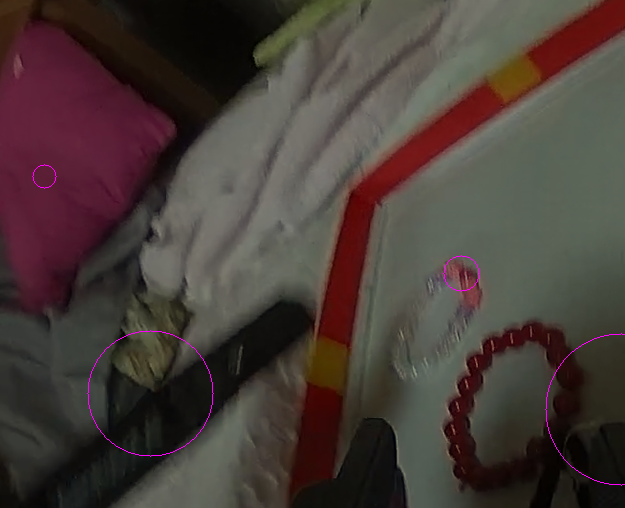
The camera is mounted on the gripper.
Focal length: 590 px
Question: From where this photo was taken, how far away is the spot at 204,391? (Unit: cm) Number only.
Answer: 16.1

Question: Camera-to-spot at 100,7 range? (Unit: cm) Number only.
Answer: 89.7

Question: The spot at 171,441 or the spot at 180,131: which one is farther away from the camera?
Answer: spot at 180,131

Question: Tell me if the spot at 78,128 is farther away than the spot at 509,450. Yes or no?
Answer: yes

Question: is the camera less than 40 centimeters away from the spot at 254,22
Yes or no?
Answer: no

